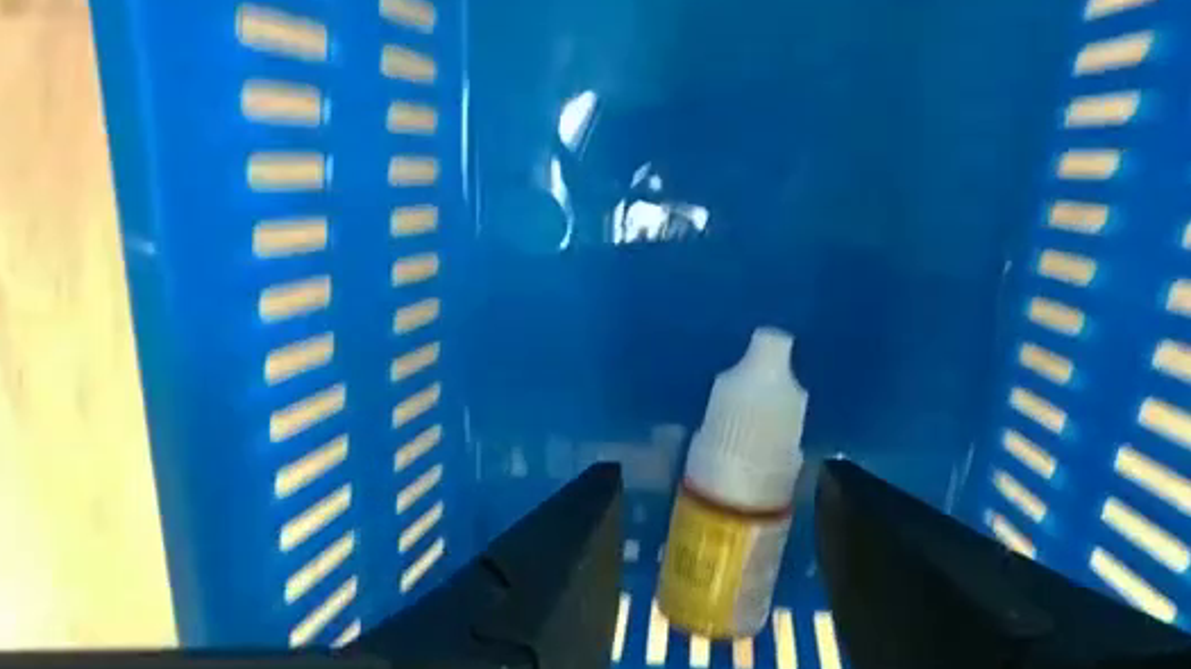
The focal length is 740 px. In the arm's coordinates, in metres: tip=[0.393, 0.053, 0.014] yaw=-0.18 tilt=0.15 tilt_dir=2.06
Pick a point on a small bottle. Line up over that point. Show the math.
Small bottle: at (733, 504)
Spot straight below the gripper: (736, 491)
Gap right in the image: about 0.000 m
Gap up in the image: about -0.002 m
Image right, in the arm's axes = (cos(yaw), sin(yaw)) = (cos(-0.18), sin(-0.18)) = (0.984, -0.179)
Image up, in the arm's axes = (-sin(yaw), cos(yaw)) = (0.179, 0.984)
Move = gap right * image right + gap up * image up = 0.000 * (0.984, -0.179) + (-0.002) * (0.179, 0.984) = (0.000, -0.002) m
New position = tip + move = (0.393, 0.053) + (0.000, -0.002) = (0.393, 0.051) m
Length of the move = sqrt(0.000^2 + (-0.002)^2) = 0.002 m
Lined up already (within 0.02 m)? 0.002 < 0.02, so yes
